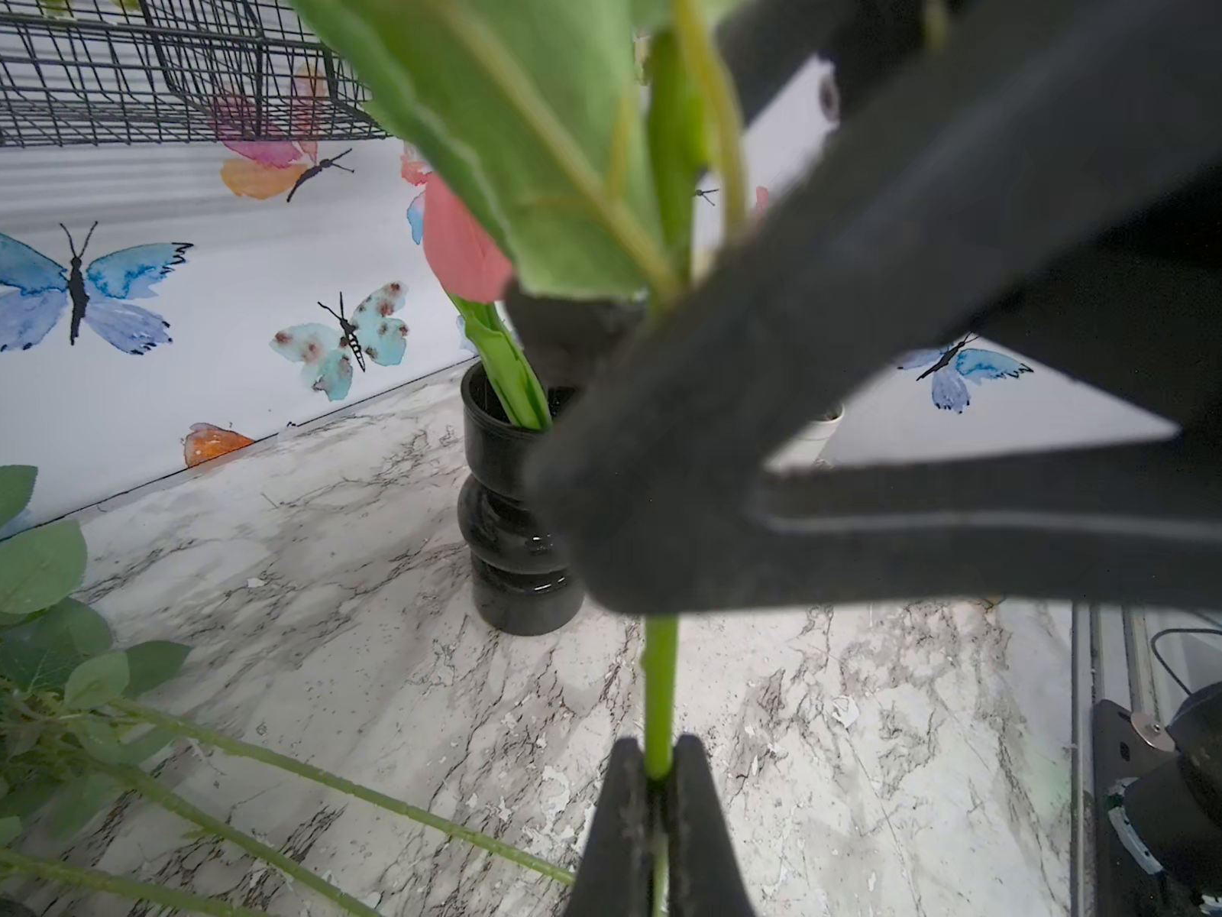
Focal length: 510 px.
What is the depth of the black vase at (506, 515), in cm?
36.1
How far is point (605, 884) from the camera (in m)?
0.062
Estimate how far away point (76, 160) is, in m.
0.354
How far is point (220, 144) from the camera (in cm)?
41.0
